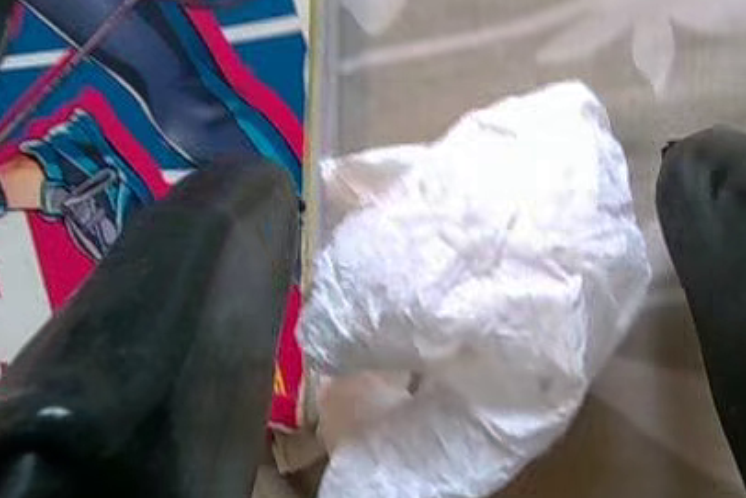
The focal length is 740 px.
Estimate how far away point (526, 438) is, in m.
0.09
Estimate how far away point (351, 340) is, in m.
0.10
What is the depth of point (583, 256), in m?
0.09
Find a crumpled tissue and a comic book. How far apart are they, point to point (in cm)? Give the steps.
Crumpled tissue: pixel (469, 309), depth ≈ 8.7 cm
Comic book: pixel (94, 89), depth ≈ 13.3 cm
Gap in the image plane ≈ 7.8 cm
Depth gap = 13.3 - 8.7 = 4.6 cm
Straight-line distance = √(gap in the image plane² + depth gap²) = √(7.8² + 4.6²) = 9.1 cm
